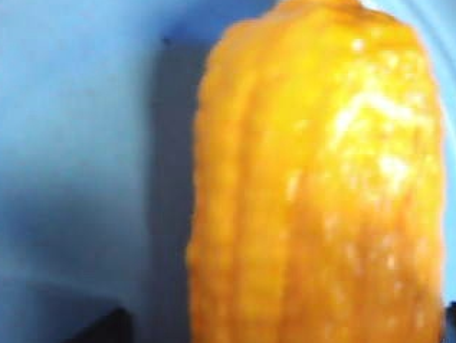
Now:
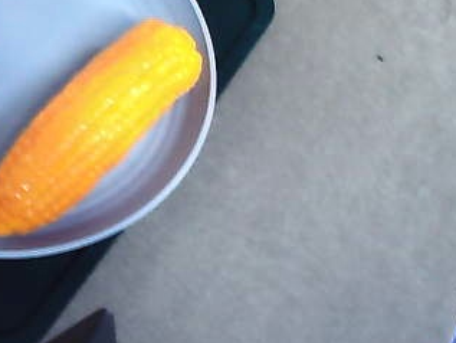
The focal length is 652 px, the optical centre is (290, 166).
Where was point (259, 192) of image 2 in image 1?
hidden
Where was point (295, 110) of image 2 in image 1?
out of view
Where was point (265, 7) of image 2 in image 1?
out of view
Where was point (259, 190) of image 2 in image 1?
hidden
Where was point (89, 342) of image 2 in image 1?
on the gripper
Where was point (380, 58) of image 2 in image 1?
out of view
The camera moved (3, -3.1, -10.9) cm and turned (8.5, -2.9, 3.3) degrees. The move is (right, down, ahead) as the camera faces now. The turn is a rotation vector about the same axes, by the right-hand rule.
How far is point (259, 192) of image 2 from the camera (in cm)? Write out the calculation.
In image 1: hidden, so can't triangulate
Estimated depth ≈ 39.1 cm
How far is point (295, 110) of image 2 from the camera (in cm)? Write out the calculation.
In image 1: out of view, so can't triangulate
Estimated depth ≈ 41.4 cm
